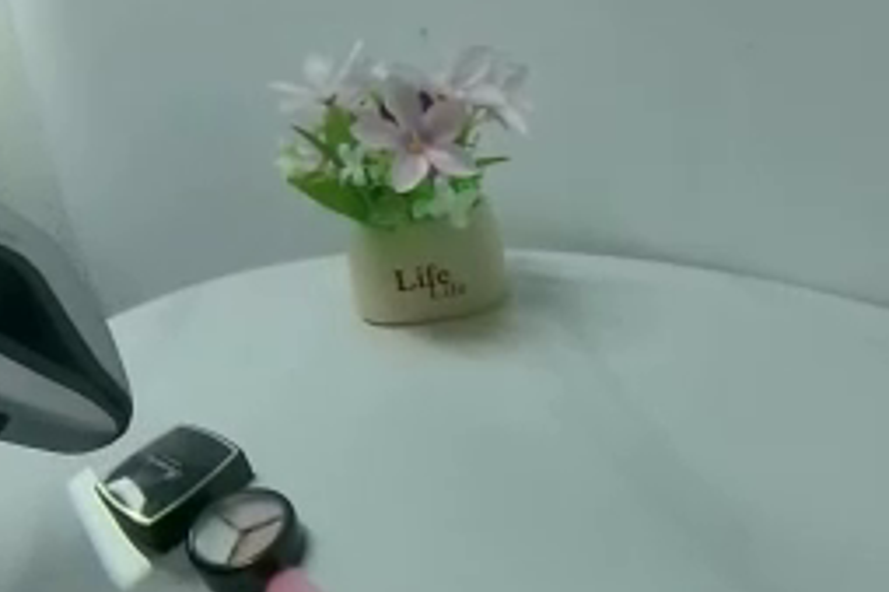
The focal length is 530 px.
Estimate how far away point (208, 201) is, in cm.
101.4
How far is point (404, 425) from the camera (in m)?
0.291
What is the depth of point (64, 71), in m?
1.386
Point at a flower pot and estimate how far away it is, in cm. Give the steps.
Position in the image: (428, 271)
Opposite edges: (355, 285), (502, 252)
Apparent size = √((502 - 355)² + (285 - 252)²) = 151 px
Actual size ≈ 11.2 cm
Distance from the camera = focal length × actual size / apparent size = 530 × 11.2 / 151 = 39.3 cm
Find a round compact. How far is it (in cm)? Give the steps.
Position in the image: (243, 537)
Opposite edges: (204, 577), (287, 502)
Apparent size = √((287 - 204)² + (577 - 502)²) = 112 px
Actual size ≈ 4.7 cm
Distance from the camera = focal length × actual size / apparent size = 530 × 4.7 / 112 = 22.2 cm
